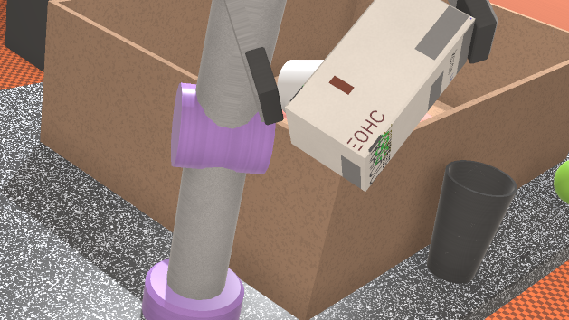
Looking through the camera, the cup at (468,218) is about 0.826 m away.
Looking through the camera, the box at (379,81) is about 0.290 m away.
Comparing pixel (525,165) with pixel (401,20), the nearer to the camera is pixel (401,20).
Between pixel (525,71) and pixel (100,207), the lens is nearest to pixel (100,207).
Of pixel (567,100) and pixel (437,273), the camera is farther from pixel (567,100).
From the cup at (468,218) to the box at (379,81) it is 0.562 m.
